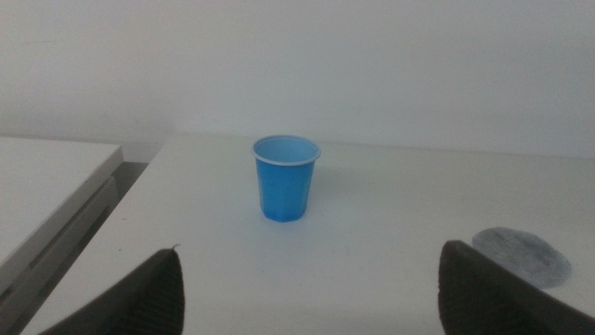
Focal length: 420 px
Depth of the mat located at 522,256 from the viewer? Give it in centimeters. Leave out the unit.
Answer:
42.3
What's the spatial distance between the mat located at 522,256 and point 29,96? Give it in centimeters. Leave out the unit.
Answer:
70.3
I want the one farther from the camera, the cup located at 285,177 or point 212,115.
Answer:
point 212,115
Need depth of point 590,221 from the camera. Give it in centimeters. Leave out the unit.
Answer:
49.8
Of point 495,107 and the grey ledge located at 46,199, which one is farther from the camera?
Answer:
point 495,107
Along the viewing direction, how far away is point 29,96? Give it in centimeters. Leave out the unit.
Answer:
64.8
